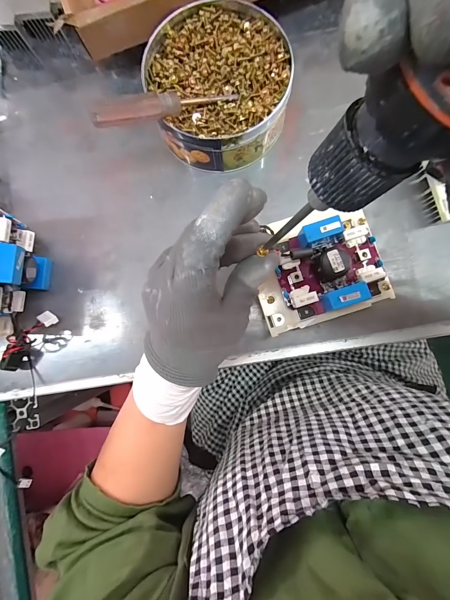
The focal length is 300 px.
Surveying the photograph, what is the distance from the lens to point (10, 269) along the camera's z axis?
0.265 metres

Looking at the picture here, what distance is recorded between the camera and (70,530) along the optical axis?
0.799 ft

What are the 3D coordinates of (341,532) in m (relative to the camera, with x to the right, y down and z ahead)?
(0.070, 0.139, 0.178)

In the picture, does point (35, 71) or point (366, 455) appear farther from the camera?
point (35, 71)

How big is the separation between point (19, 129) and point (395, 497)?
49.9cm

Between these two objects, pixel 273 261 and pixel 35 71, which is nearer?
pixel 273 261

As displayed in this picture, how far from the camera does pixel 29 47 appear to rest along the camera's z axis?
1.193 feet

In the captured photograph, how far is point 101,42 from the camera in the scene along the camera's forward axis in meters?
0.302

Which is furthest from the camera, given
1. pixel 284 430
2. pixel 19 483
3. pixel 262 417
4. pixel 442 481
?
pixel 19 483

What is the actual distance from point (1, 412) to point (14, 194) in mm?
256

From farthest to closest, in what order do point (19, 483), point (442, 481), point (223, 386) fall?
point (223, 386), point (19, 483), point (442, 481)

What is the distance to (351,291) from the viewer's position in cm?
26.4

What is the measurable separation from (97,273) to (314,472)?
294 millimetres

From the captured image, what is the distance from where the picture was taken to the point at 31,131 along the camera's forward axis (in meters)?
0.357

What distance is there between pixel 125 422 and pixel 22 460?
0.682 metres

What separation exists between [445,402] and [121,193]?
37.5 centimetres

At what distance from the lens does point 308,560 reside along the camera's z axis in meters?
0.161

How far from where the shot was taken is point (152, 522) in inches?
9.48

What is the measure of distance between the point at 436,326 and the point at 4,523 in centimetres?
52.8

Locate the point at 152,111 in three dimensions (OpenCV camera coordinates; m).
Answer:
(-0.067, -0.174, 0.274)

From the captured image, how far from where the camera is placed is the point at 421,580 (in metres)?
0.148

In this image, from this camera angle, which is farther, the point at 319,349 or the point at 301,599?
the point at 319,349

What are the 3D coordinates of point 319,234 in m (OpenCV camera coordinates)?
(0.087, -0.060, 0.273)
